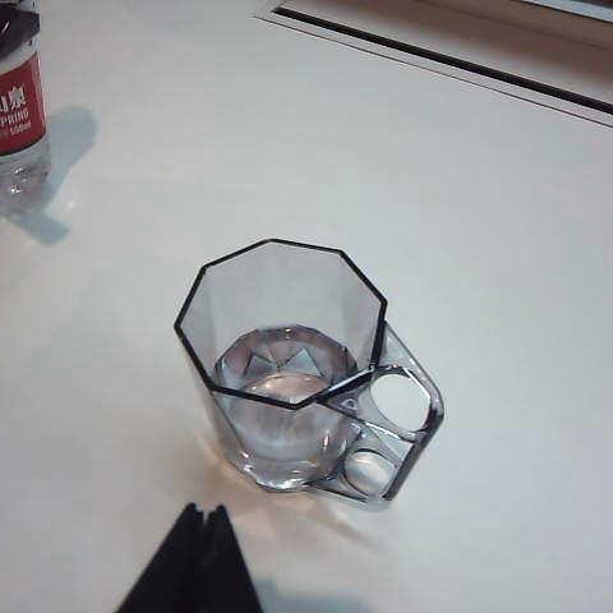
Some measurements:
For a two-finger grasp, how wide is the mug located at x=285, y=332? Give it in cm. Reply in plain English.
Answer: The mug located at x=285, y=332 is roughly 7.8 cm across.
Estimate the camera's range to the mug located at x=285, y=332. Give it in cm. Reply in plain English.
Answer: The distance from the camera to the mug located at x=285, y=332 is 27.8 cm.
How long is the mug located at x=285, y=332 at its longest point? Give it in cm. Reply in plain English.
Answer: The longest visible dimension of the mug located at x=285, y=332 is 12.7 cm.
